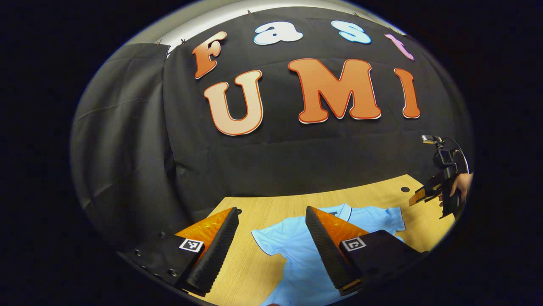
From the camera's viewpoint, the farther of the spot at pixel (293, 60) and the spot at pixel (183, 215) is the spot at pixel (183, 215).
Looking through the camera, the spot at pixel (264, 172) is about 652 mm away.
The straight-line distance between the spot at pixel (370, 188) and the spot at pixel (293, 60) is 765 mm.
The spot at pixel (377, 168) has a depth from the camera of 509 mm.
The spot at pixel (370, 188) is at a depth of 536 mm.
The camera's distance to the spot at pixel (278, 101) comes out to 523 mm.
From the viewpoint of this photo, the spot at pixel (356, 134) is 483 mm away.
